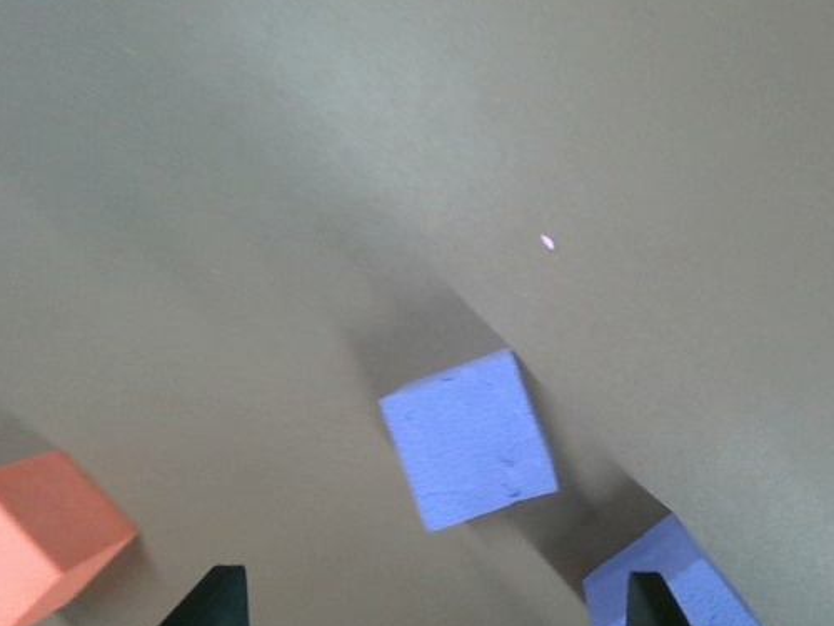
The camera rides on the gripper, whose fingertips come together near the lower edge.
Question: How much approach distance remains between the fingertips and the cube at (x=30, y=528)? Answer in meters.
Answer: 0.131 m

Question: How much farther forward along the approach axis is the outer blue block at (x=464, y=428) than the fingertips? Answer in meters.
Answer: 0.108 m

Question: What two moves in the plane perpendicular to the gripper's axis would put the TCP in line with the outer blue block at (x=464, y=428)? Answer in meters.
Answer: Right by 0.004 m, then up by 0.024 m

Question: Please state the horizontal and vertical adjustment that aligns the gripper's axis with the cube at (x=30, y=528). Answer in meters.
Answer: Left by 0.198 m, then down by 0.028 m

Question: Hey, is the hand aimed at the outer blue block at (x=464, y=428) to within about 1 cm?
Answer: No

